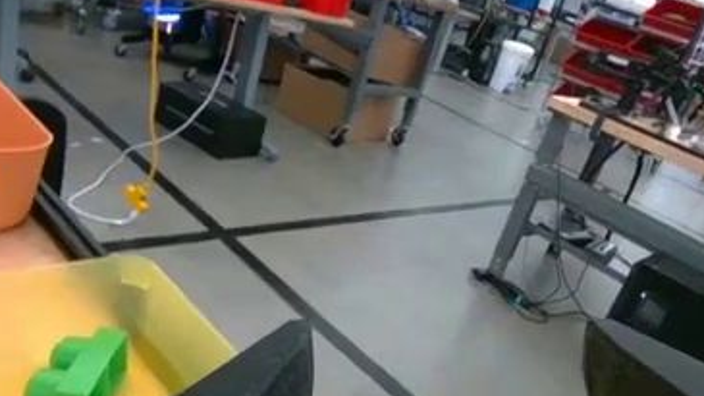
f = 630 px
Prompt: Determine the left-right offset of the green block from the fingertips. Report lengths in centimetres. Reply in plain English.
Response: Roughly 18.4 cm to the left.

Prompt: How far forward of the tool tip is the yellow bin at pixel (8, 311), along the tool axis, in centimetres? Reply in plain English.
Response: About 22.9 cm, forward only.

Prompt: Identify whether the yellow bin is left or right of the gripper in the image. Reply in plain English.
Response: That's left.

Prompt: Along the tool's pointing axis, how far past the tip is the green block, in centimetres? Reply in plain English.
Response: Close to 19.0 cm.

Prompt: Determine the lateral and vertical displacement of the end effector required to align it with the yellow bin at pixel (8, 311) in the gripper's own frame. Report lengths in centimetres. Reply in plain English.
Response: Shift 23.3 cm to the left and 11.3 cm down.

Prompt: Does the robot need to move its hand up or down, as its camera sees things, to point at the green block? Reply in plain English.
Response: I'd say down.

